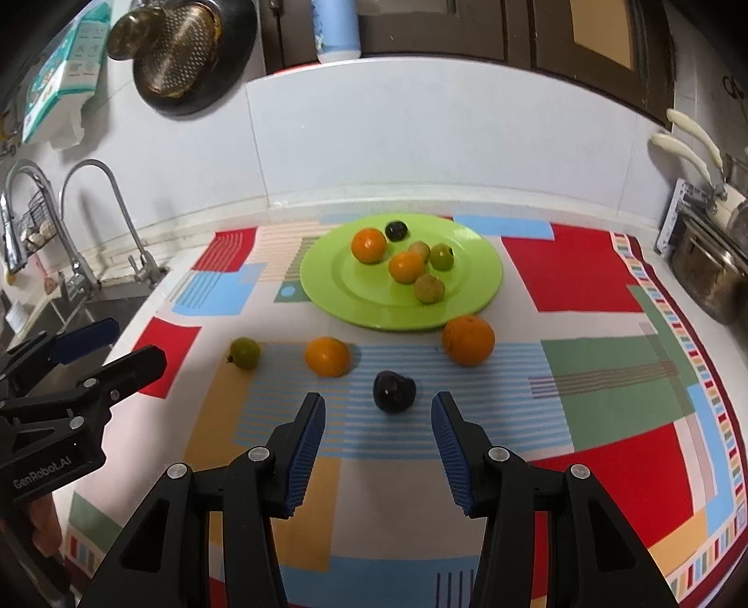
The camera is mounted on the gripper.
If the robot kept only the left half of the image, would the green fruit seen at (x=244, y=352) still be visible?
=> Yes
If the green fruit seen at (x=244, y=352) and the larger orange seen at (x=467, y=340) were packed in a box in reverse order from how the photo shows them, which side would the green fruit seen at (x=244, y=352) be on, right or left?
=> Right
